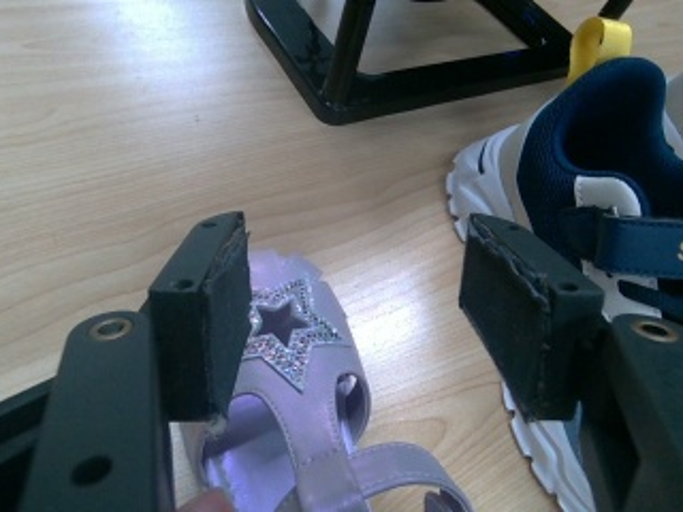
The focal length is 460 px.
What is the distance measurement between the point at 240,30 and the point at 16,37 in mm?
140

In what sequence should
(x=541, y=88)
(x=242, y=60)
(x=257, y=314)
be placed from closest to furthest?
1. (x=257, y=314)
2. (x=242, y=60)
3. (x=541, y=88)

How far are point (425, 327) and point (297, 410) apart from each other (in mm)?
107

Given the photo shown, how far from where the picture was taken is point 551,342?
0.079 meters

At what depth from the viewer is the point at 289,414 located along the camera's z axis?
0.135 meters

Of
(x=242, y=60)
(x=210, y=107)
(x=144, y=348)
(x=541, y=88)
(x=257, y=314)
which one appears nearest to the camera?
(x=144, y=348)

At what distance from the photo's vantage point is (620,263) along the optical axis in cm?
16.7

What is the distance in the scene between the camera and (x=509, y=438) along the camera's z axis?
206 mm

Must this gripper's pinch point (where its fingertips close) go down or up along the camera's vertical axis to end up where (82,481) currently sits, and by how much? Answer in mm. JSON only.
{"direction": "down", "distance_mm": 18}

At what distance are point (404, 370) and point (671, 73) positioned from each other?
0.421m

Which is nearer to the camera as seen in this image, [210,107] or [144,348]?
[144,348]

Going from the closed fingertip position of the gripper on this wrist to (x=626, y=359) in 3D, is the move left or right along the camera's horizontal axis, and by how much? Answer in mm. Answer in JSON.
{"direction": "right", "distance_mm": 34}

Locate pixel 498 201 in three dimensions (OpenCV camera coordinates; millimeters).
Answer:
(80, -28, 239)

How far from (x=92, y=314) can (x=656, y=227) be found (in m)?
0.220

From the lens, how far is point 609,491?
6.6 cm

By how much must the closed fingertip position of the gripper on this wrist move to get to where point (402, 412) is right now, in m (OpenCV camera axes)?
(0.020, 0.062, 0.088)

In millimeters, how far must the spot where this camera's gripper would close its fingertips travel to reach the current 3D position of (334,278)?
119

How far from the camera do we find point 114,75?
0.273m

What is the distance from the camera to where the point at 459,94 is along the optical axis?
33.5cm

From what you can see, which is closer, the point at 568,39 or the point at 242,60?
the point at 242,60

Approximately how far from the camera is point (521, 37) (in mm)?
408

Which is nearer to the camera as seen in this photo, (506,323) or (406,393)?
(506,323)

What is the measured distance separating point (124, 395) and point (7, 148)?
9.21 inches

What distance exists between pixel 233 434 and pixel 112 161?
16.0 cm

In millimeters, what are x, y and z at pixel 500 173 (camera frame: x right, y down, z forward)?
(81, -42, 238)

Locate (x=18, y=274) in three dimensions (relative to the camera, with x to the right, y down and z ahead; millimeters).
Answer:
(-141, 8, 195)

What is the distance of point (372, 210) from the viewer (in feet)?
0.857
